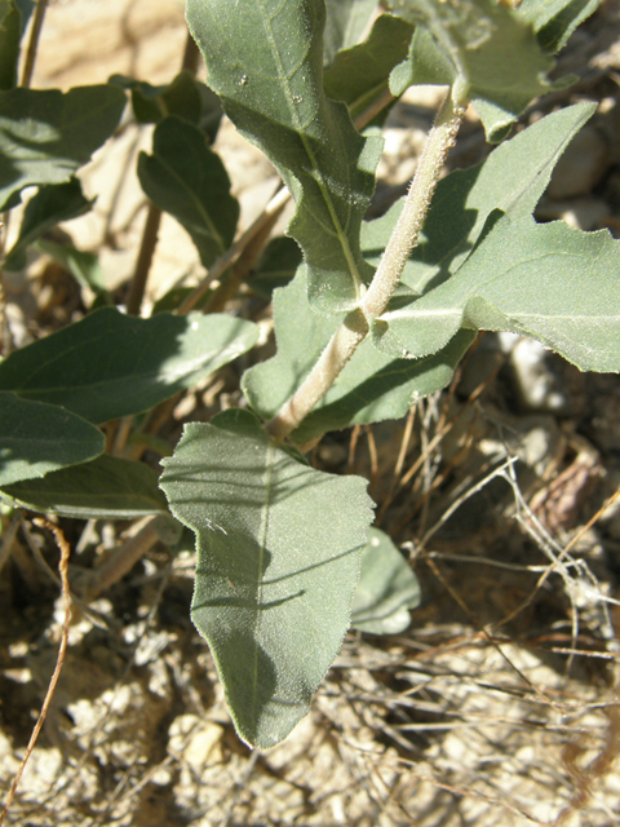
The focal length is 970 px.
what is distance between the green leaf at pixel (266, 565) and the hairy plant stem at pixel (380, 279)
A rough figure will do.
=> Straight line: 0.05 m.
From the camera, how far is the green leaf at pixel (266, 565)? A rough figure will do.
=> Maybe 0.17 m.
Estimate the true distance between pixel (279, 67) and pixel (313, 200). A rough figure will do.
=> That's roughly 0.02 m.
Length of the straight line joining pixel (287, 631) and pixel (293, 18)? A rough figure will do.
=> Close to 0.10 m.
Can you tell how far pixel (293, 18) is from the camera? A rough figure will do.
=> Around 0.16 m.
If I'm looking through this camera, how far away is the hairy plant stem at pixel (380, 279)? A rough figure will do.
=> 0.17 m.
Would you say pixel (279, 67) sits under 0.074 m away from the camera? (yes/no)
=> no
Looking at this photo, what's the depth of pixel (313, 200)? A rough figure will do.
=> Somewhere near 0.17 m.
